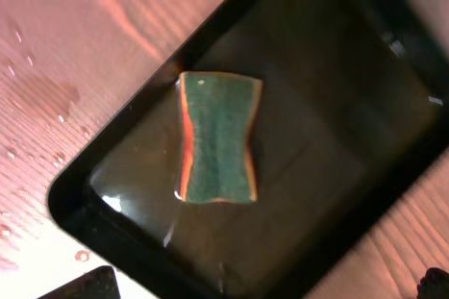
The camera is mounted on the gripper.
In this picture, how far from the camera is the sponge, in mm? A rough figure will do.

217 millimeters

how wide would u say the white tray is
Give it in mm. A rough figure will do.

I can't spot any white tray.

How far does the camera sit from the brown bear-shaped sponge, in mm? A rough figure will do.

This photo doesn't show any brown bear-shaped sponge.

Locate the small rectangular tray and estimate the distance from the camera (mm).

(381, 183), 272 millimeters

